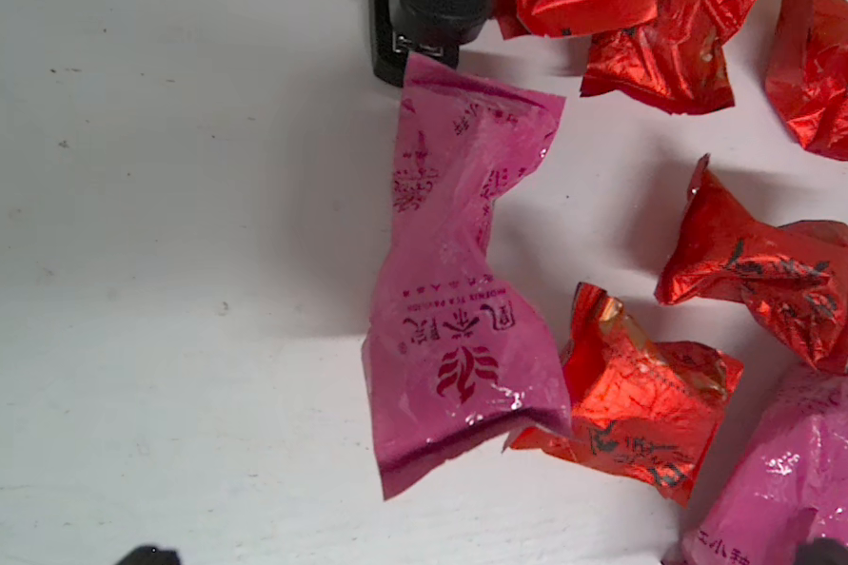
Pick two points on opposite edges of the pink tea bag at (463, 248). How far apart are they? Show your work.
Real span ≈ 10.6 cm
Edge pixels: (459, 72), (468, 450)
Span in the image = √((468 − 459)² + (450 − 72)²) = 378 px
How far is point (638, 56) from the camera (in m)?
0.225
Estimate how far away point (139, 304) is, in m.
0.189
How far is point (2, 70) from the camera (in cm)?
18.3
